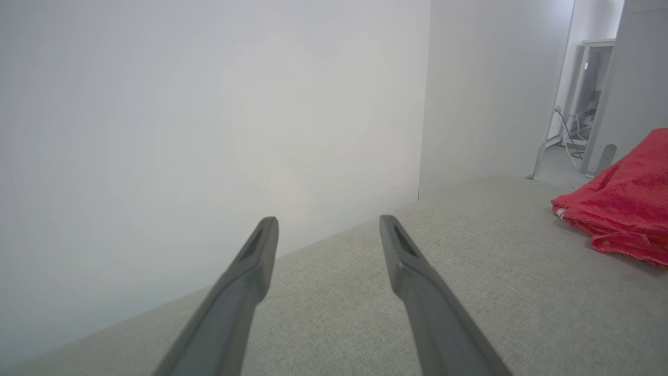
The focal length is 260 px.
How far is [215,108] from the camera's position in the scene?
36.8 cm

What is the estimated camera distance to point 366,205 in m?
0.593

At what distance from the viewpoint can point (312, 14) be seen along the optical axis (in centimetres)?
40.3

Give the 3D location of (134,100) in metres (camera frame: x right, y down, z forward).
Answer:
(-0.245, -0.099, 0.312)

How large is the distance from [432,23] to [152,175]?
63.0cm

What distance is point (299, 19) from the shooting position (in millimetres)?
394

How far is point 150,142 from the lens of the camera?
0.337m

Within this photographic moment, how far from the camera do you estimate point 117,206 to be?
0.336 metres

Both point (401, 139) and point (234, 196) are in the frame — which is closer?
point (234, 196)

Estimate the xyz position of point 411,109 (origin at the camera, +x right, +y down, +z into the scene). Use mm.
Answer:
(196, -165, 597)

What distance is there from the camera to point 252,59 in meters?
0.375

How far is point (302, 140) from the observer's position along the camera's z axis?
1.512ft

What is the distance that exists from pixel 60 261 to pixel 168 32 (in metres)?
0.332

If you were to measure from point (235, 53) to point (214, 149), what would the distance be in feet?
0.469

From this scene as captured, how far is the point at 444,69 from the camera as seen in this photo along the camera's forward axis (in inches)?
24.59

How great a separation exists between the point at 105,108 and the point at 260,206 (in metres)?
0.250

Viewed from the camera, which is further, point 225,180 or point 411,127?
point 411,127

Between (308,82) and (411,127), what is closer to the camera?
(308,82)

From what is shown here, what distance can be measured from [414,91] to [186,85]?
47.0cm

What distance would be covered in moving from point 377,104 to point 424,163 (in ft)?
0.790

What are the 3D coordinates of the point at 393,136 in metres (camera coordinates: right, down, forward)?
(0.151, -0.100, 0.589)
